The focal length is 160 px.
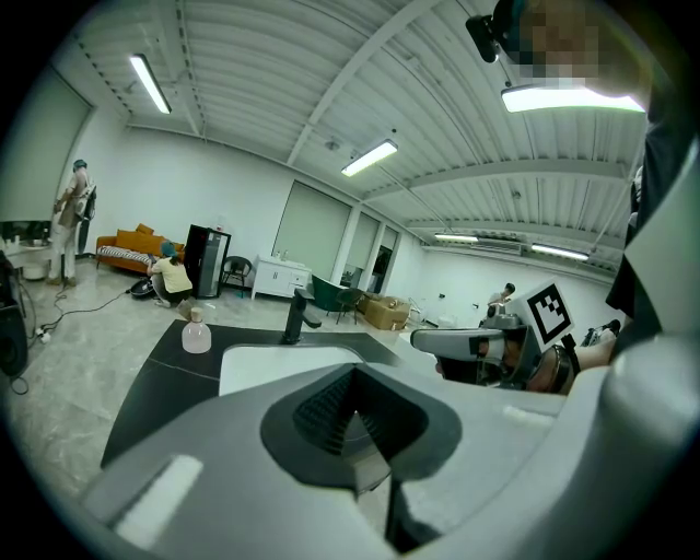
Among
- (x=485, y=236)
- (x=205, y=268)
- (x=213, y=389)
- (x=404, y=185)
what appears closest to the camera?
(x=213, y=389)

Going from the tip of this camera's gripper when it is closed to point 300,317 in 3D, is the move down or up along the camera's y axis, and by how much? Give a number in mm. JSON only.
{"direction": "down", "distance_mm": 70}

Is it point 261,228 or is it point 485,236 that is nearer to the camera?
point 261,228

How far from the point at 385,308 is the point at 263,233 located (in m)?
2.90

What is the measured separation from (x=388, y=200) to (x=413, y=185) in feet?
3.73

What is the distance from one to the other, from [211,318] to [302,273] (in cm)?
176.8

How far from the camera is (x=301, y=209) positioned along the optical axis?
3.32 meters

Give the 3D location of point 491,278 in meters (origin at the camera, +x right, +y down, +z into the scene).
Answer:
(3.737, -0.064, 3.637)

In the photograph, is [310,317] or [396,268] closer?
[310,317]

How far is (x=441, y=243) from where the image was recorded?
15.694ft

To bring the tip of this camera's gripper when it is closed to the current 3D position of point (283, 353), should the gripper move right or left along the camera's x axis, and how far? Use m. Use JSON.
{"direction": "left", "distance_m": 0.217}

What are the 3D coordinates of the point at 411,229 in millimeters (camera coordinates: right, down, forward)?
(1682, -1449, 4359)

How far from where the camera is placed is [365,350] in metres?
0.64

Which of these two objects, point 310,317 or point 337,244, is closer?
point 310,317

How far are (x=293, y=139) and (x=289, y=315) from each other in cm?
303.1

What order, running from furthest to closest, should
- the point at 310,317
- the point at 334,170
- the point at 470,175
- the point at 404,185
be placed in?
the point at 334,170 → the point at 404,185 → the point at 470,175 → the point at 310,317

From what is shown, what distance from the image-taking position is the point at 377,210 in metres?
3.97

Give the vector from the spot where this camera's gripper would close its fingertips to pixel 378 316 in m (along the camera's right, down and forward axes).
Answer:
(0.568, 0.707, 3.302)

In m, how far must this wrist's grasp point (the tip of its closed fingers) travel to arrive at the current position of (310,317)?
0.42

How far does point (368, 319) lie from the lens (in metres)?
3.68

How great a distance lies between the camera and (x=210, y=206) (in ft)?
7.65

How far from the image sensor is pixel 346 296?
3.13 m

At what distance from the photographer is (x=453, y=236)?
12.065ft

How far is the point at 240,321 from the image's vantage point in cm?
186.2

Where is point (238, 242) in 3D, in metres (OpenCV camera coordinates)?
(-2.164, -0.741, 2.769)

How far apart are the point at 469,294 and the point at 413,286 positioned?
1.78 m

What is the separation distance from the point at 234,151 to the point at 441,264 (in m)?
5.99
